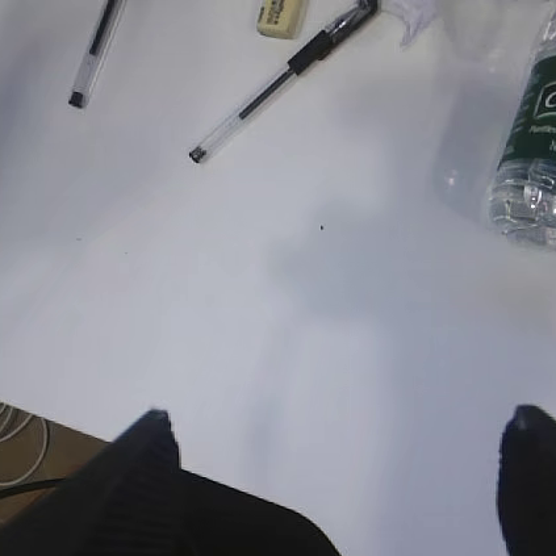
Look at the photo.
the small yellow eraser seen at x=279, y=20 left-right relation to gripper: left
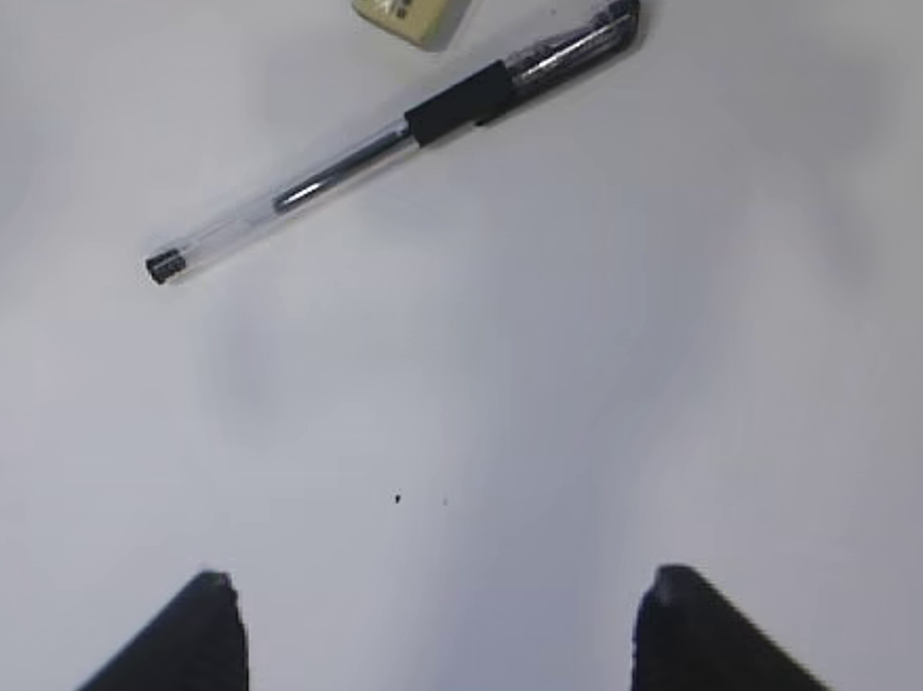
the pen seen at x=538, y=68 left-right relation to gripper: right
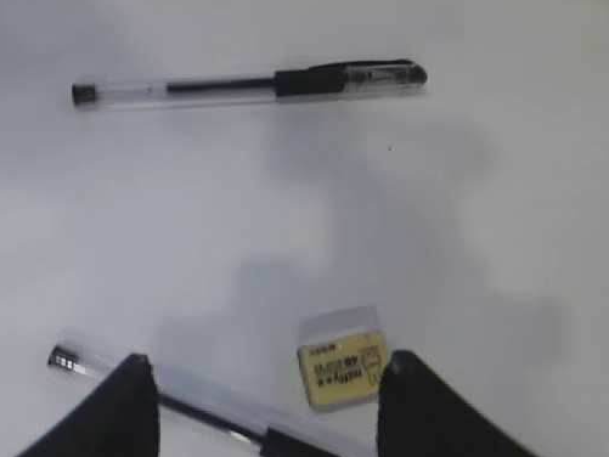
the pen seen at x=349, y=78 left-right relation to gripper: right
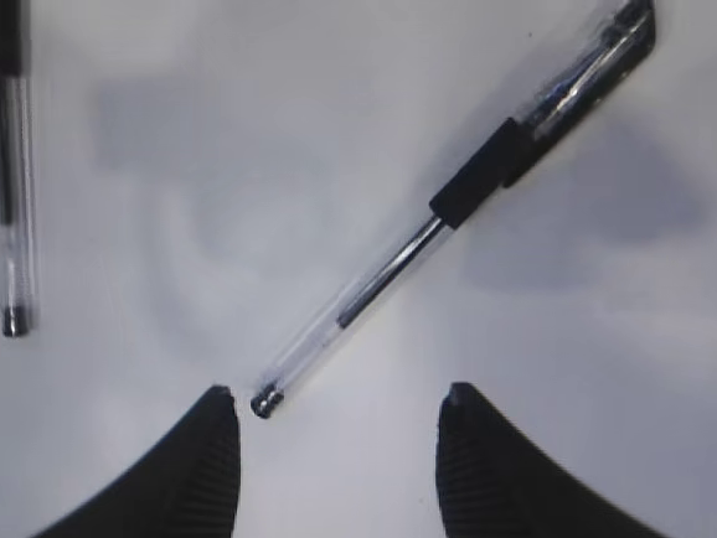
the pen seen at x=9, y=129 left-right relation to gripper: left
